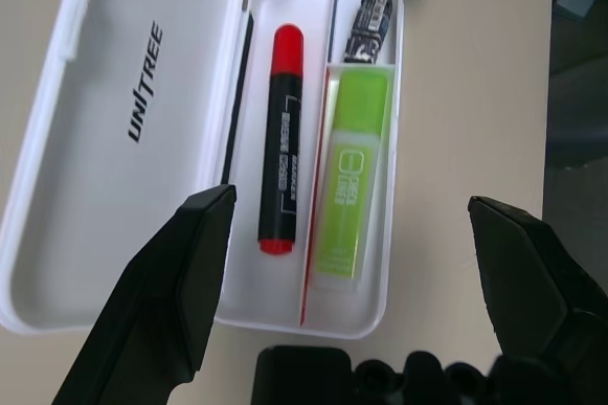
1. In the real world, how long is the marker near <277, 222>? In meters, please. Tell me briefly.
0.125 meters end to end.
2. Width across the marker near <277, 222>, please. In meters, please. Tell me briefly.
I'd say 0.016 meters.
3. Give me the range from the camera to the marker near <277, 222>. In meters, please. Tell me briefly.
The camera is 0.196 meters from the marker near <277, 222>.
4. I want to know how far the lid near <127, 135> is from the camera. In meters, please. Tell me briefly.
Close to 0.167 meters.
